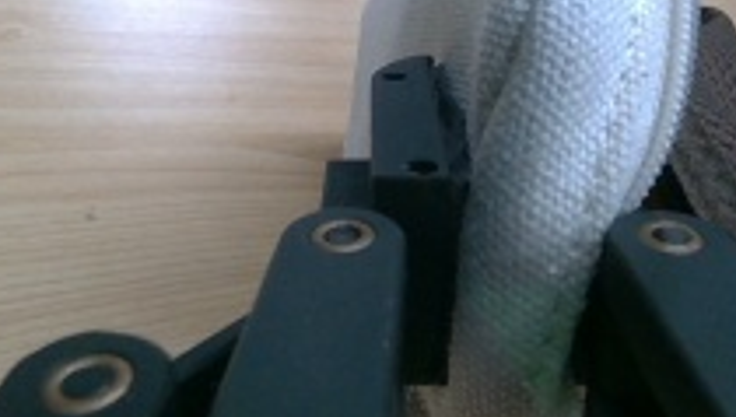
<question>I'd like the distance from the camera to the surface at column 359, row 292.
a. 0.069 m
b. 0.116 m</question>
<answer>a. 0.069 m</answer>
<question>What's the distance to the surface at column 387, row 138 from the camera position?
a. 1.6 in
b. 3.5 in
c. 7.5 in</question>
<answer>b. 3.5 in</answer>
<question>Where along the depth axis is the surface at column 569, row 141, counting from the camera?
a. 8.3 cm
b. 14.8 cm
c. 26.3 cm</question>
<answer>a. 8.3 cm</answer>
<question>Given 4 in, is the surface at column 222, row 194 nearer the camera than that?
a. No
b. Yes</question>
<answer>a. No</answer>
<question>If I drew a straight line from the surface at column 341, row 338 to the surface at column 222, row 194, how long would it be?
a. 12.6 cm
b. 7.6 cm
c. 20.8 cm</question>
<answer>c. 20.8 cm</answer>
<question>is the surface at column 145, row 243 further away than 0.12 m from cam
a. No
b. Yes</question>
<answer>b. Yes</answer>
